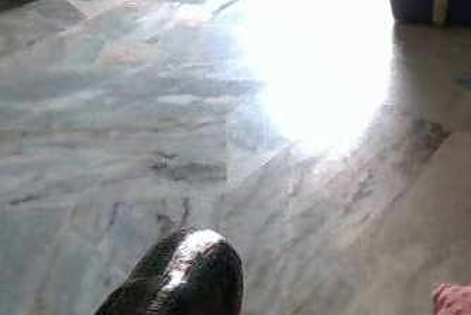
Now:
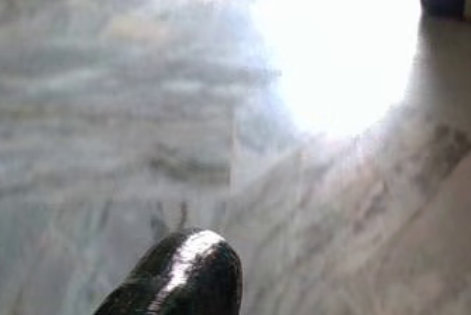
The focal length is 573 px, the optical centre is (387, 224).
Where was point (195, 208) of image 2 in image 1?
[196, 202]
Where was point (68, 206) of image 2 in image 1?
[79, 209]
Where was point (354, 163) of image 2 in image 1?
[340, 155]
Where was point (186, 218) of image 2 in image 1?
[189, 211]
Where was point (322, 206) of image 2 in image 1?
[313, 194]
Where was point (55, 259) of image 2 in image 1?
[71, 254]
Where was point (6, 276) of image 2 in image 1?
[27, 271]
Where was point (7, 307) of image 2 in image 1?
[31, 297]
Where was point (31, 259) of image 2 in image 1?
[49, 255]
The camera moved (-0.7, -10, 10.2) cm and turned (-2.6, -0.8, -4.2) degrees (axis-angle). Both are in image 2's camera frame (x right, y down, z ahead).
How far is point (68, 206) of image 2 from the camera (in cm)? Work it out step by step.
In image 1: (79, 209)
Lens distortion: small
Corrected for the turn = (79, 209) rotated by (2.6, 0.8, 4.2) degrees = (91, 161)
Shift in y = 161 − 206 = -45 px
Pixels from centre = 161 − 224 = -63 px
Depth = (focal length × move down − pixels from centre × move ahead) / shift = (573 × (-10) − (-63) × 10.2) / (-45) = (-5730 − (-642.6)) / (-45) = -5087.4 / (-45) = 113.1 cm
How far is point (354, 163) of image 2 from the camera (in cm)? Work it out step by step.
In image 1: (340, 155)
Lens distortion: small
Corrected for the turn = (340, 155) rotated by (2.6, 0.8, 4.2) degrees = (354, 126)
Shift in y = 126 − 163 = -37 px
Pixels from centre = 126 − 224 = -98 px
Depth = (focal length × move down − pixels from centre × move ahead) / shift = (573 × (-10) − (-98) × 10.2) / (-37) = (-5730 − (-999.6)) / (-37) = -4730.4 / (-37) = 127.8 cm
